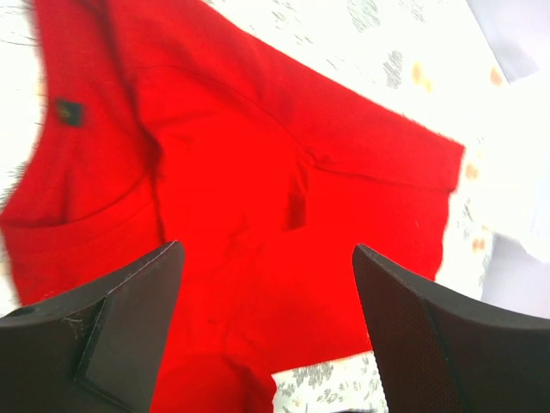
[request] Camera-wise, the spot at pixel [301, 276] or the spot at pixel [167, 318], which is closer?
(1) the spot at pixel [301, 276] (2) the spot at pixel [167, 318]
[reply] 2
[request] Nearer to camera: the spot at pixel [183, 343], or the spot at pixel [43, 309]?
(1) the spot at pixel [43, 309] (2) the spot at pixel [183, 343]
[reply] 1
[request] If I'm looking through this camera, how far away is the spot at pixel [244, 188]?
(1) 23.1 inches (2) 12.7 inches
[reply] 2
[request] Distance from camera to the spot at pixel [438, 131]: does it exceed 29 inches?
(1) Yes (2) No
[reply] 2
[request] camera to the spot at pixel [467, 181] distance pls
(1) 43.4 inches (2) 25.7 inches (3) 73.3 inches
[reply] 2
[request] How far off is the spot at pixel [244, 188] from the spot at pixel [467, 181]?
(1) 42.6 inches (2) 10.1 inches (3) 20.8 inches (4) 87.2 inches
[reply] 3
